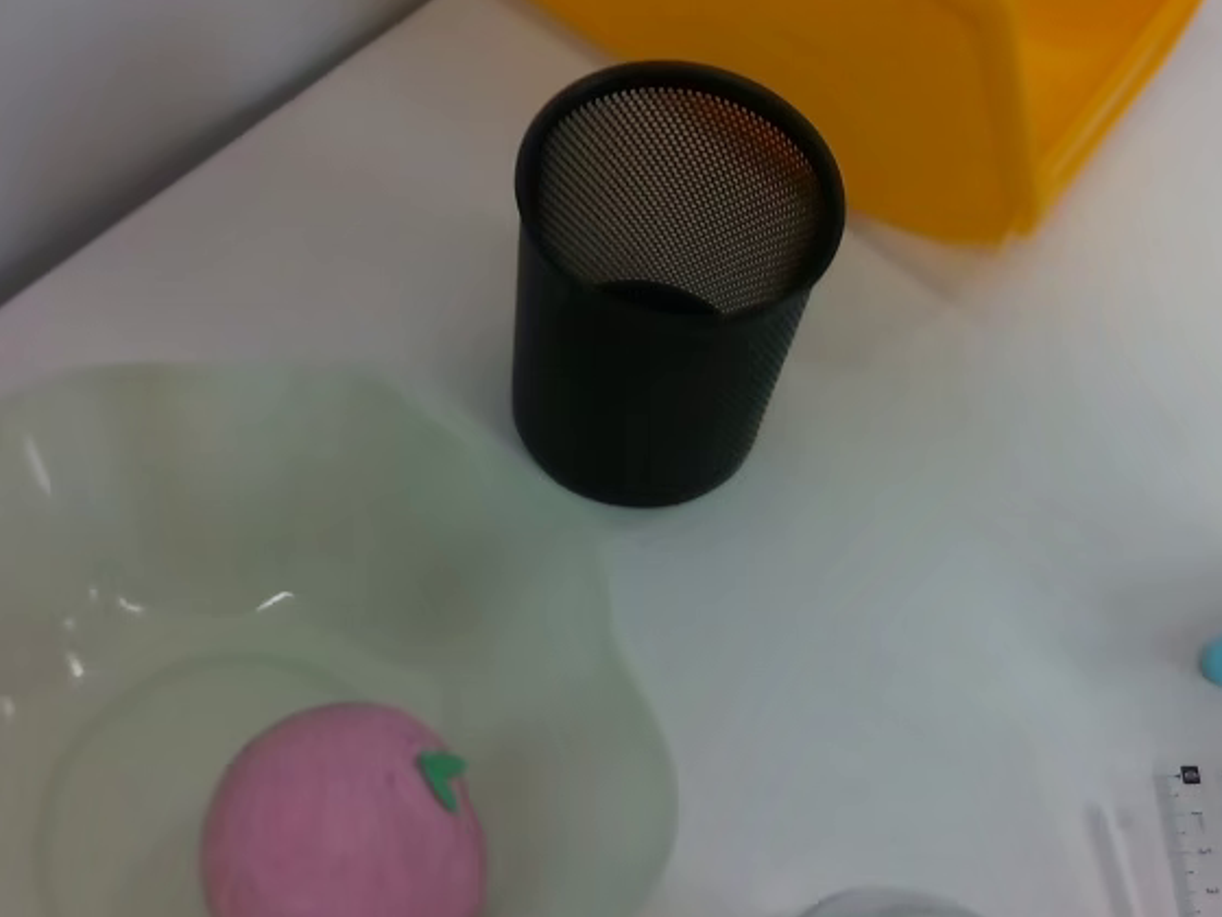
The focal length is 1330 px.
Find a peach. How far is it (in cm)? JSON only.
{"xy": [348, 837], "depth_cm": 29.2}
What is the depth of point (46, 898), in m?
0.332
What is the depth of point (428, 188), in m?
0.448
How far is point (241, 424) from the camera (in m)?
0.352
